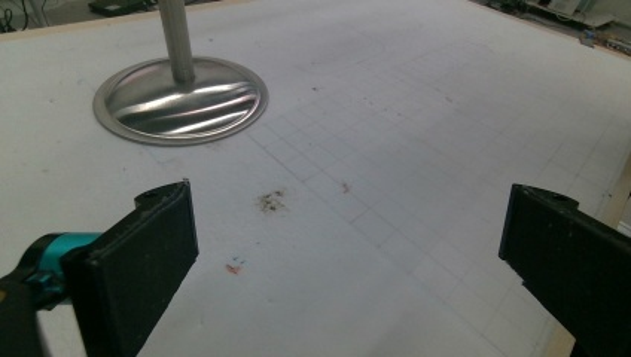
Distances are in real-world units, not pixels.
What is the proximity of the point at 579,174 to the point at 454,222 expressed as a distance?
0.153 meters

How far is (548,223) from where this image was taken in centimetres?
8.0

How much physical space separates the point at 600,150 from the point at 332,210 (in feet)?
0.958

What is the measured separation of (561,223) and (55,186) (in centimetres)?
26.6

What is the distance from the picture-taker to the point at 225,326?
6.40 inches

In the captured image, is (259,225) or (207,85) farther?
(207,85)

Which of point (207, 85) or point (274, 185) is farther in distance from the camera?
point (207, 85)

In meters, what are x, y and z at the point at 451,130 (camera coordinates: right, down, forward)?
(0.131, -0.047, 0.312)

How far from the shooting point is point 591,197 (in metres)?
0.267

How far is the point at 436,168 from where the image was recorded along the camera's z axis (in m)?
0.269

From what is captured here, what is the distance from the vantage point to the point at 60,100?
27.5 centimetres

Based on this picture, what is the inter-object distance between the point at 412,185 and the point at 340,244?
85 mm

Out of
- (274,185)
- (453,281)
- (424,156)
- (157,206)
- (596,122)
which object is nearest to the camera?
(157,206)

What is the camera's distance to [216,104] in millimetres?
285

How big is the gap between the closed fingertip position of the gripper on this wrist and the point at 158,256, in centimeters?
6.3

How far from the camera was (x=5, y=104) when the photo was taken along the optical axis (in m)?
0.262

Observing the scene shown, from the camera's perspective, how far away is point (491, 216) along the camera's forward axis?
0.780 feet

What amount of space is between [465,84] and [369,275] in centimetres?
29.7

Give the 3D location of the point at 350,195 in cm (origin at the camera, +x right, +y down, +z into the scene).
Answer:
(2.5, 1.2, 23.6)

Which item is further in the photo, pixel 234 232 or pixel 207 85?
pixel 207 85

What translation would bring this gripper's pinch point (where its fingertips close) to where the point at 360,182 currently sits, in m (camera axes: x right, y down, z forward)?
(0.025, -0.005, 0.133)

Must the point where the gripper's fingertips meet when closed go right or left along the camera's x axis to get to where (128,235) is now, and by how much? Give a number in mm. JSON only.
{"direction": "left", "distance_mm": 44}

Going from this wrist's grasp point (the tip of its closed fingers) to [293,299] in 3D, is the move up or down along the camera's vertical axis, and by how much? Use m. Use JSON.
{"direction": "down", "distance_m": 0.059}

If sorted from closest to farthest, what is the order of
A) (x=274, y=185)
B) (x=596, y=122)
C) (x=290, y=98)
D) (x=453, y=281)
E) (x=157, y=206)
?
(x=157, y=206) < (x=453, y=281) < (x=274, y=185) < (x=290, y=98) < (x=596, y=122)

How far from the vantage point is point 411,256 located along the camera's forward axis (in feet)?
0.671

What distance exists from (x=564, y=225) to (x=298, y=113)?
0.249m

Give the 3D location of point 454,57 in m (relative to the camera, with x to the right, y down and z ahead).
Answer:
(0.190, -0.166, 0.440)
